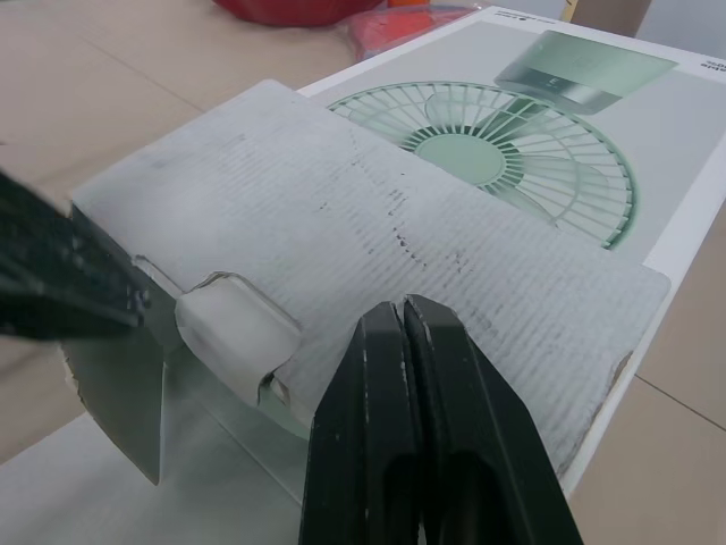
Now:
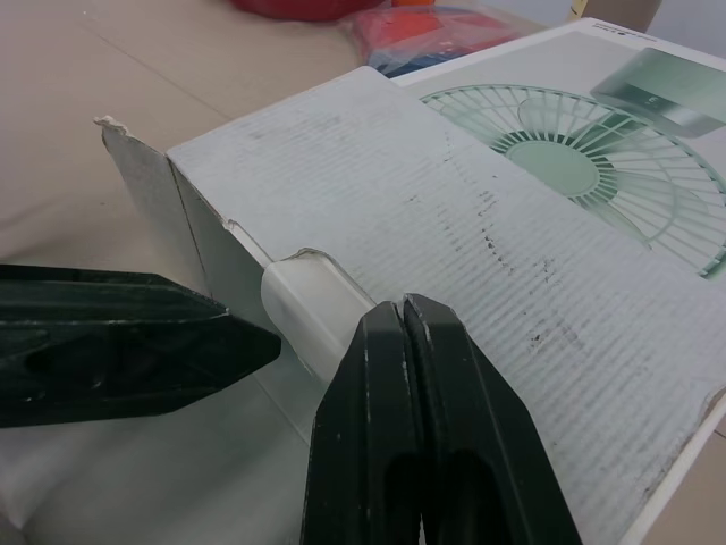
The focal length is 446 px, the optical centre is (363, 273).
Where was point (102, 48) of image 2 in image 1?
[107, 64]
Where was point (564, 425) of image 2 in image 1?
hidden
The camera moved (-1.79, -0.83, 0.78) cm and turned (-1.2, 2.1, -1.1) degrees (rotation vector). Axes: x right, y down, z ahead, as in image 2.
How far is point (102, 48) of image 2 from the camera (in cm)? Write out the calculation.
In image 1: (107, 64)
Lens distortion: small
Without the rotation = (107, 64) rotated by (1.2, -2.1, 1.1) degrees = (86, 42)
Parallax in x = 86 − 102 = -16 px
Pixels from centre = 86 − 363 = -277 px
Depth = (focal length × move right − pixels from centre × move ahead) ÷ parallax = (446 × (-1.79) − (-277) × 0.78) ÷ (-16) = (-798.34 − (-216.06)) ÷ (-16) = -582.28 ÷ (-16) = 36.4 cm
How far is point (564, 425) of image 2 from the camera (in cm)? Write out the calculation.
In image 1: hidden, so can't triangulate
Depth by eye ≈ 8.6 cm
